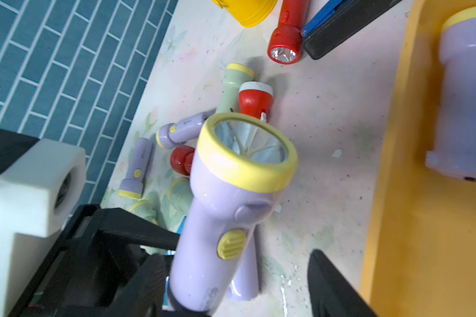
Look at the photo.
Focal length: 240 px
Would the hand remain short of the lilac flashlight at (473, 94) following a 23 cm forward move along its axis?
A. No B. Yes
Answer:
A. No
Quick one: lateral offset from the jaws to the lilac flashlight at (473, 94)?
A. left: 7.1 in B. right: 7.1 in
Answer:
B. right: 7.1 in
